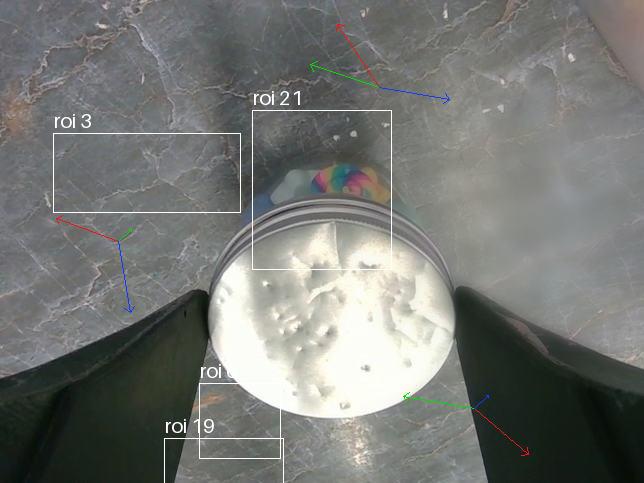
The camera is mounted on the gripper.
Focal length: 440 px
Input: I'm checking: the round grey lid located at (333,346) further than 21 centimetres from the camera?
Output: No.
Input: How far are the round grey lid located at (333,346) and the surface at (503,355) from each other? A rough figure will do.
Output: 5 centimetres.
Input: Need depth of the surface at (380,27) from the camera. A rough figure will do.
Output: 16 centimetres.
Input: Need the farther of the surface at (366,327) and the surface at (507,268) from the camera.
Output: The surface at (507,268).
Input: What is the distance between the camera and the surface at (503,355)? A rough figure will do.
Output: 10 centimetres.
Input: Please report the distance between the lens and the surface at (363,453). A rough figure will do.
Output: 27 centimetres.
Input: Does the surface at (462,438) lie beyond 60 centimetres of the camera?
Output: No.
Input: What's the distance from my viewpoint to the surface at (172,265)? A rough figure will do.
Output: 21 centimetres.
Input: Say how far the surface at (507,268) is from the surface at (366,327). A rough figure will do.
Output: 11 centimetres.
